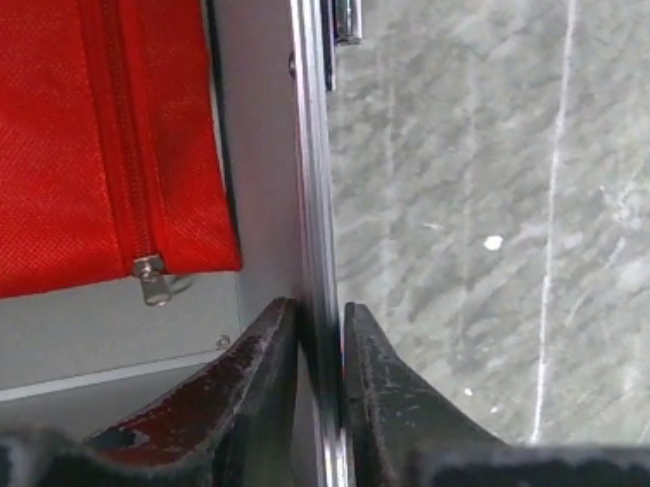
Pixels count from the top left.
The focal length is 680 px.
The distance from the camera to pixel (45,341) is 21 centimeters.
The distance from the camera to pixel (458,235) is 27 centimeters.
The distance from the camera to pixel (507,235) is 28 centimeters.
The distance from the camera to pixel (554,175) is 28 centimeters.
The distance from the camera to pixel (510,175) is 27 centimeters.
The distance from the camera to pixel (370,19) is 24 centimeters.
